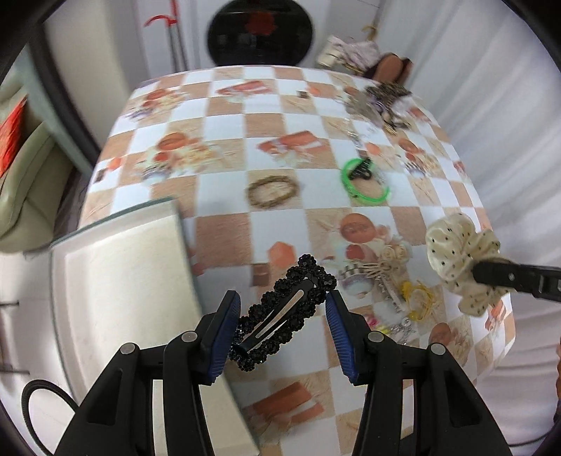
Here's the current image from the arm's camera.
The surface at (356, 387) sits 195 mm from the camera.
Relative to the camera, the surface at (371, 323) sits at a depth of 225 mm.
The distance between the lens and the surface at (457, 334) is 229 mm.
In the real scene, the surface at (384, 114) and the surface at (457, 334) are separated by 424 mm, point to point.
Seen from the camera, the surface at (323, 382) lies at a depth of 195 mm.
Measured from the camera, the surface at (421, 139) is 375 mm away.
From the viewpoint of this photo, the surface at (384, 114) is 352 mm away.
